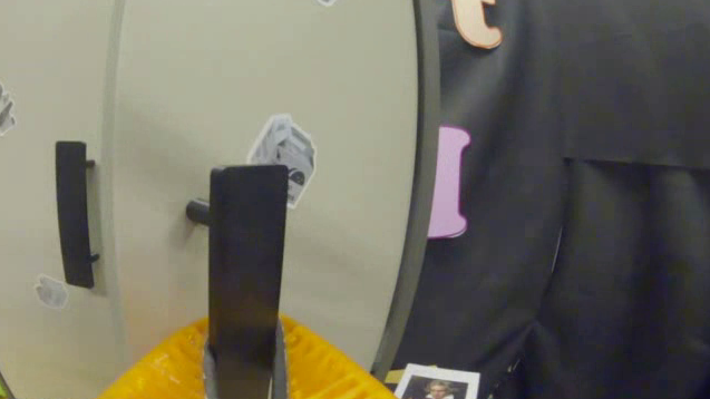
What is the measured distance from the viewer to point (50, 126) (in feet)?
0.749

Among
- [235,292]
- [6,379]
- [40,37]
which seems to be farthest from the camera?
[6,379]

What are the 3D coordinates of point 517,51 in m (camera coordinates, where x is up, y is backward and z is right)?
(0.458, -0.893, 0.513)

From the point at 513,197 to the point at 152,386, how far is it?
1016 mm

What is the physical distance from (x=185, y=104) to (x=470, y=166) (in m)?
0.801

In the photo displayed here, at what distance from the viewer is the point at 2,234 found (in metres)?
0.232

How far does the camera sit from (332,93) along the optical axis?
0.273m

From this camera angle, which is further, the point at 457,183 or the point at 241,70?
the point at 457,183

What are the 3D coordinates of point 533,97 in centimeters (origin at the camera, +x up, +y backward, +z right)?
(31.2, -91.8, 54.5)

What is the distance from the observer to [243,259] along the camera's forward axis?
0.112 metres

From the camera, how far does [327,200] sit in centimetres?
29.1

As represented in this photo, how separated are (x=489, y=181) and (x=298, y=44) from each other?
2.609ft

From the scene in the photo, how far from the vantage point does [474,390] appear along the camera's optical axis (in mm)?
617

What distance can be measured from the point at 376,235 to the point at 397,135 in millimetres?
98

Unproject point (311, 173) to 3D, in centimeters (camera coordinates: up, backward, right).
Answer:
(2.3, -28.2, -3.4)

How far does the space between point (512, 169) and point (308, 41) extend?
2.742ft

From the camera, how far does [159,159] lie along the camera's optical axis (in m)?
0.241

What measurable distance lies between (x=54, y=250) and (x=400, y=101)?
36.3 cm

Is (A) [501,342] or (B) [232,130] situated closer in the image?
(B) [232,130]

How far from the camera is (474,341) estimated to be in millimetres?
1041

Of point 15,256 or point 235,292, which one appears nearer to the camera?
point 235,292

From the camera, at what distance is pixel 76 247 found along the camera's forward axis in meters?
0.232

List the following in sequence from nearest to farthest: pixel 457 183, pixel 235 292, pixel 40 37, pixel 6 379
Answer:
pixel 235 292
pixel 40 37
pixel 6 379
pixel 457 183
